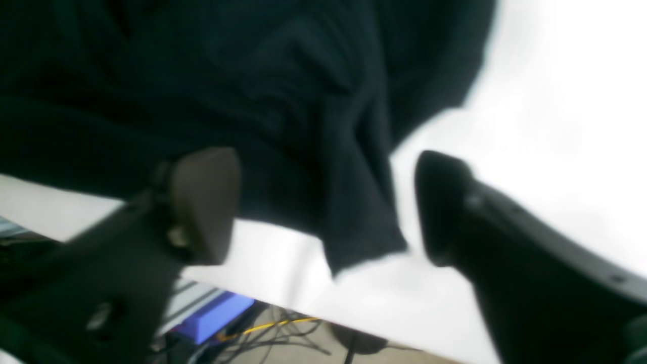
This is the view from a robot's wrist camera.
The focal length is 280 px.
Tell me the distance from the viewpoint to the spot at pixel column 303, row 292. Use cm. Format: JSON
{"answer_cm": 21.6}

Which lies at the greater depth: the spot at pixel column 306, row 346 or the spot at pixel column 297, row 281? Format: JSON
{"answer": "spot at pixel column 306, row 346"}

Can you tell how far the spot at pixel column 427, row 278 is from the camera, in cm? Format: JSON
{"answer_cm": 19.1}

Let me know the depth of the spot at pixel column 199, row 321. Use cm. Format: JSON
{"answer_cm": 39.0}

